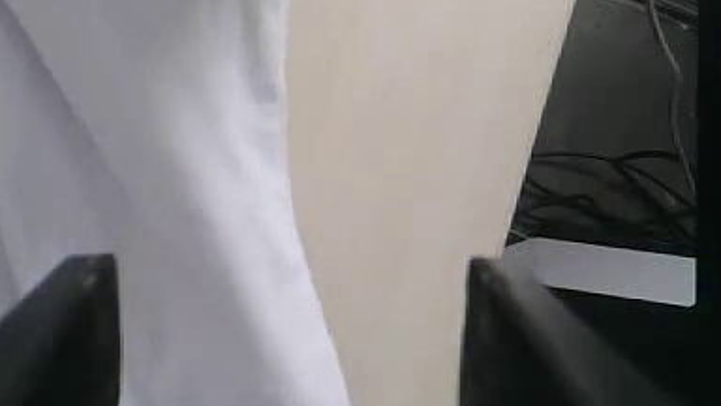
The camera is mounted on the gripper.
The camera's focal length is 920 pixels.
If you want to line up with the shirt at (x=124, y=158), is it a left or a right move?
For the shirt at (x=124, y=158), it's left.
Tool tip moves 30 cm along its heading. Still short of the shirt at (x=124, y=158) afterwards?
no
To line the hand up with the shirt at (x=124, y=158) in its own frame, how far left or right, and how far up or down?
Move the gripper 5.2 cm left and 5.2 cm down.
